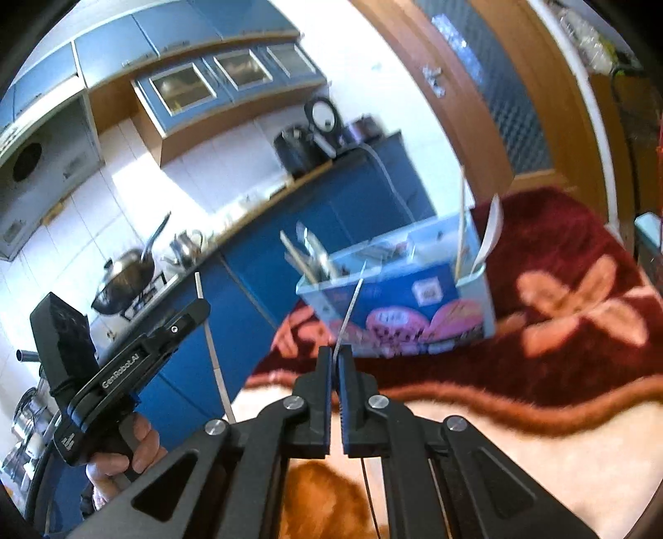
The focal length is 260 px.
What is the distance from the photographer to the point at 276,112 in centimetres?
132.7

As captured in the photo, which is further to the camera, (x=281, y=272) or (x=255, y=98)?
(x=255, y=98)

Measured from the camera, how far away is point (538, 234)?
26.2 centimetres

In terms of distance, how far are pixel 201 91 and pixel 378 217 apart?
104.7 cm

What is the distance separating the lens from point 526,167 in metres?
0.919

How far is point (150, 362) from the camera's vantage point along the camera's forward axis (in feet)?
0.405

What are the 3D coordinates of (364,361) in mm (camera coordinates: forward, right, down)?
(288, 38, 86)

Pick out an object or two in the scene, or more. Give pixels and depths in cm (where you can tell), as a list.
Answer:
- fork [350,309]
- blue holder [431,290]: 19.0 cm

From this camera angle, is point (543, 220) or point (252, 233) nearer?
point (543, 220)

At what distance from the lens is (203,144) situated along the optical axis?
108.1 cm

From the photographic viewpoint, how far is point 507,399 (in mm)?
152

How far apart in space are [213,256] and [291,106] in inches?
52.32

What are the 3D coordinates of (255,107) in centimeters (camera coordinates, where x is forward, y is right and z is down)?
(106.8, -41.0, -96.8)

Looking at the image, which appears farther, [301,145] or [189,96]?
[301,145]

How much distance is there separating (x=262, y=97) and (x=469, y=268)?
131.5cm

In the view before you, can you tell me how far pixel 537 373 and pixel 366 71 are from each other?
1.610 meters

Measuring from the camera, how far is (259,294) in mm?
789

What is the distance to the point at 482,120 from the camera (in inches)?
35.81
